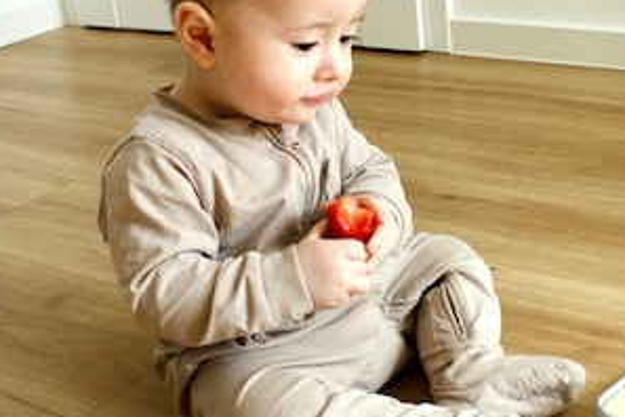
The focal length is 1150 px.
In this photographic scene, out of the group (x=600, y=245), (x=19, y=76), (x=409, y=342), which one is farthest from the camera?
(x=19, y=76)

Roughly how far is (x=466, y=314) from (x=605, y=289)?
0.25 metres

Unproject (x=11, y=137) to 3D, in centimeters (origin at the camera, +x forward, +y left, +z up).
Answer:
(208, 52, 12)

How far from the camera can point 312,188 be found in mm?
1131

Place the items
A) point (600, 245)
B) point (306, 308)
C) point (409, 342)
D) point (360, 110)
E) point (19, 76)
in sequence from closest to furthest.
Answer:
1. point (306, 308)
2. point (409, 342)
3. point (600, 245)
4. point (360, 110)
5. point (19, 76)

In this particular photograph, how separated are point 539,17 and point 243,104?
3.86 feet

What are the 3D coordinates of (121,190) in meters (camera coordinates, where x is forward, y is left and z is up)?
(1.05, 0.17, 0.02)

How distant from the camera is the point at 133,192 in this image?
1037mm

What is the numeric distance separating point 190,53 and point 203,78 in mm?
41

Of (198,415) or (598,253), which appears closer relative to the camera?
(198,415)

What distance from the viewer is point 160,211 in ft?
3.40

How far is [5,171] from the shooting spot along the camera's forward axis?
1926 mm

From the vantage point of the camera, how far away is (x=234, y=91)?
105 centimetres

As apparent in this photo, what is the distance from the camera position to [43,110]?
2.20m

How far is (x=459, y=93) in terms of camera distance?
6.63 ft

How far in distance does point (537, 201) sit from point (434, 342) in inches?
18.8

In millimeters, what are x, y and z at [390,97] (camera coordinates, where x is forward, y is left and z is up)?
(2039, -138, 196)

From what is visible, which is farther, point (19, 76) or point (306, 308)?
point (19, 76)

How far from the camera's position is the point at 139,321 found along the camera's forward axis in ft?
3.43

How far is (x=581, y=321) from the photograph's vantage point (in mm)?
1264

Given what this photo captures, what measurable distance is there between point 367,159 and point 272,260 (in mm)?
218

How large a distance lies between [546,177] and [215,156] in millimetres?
717
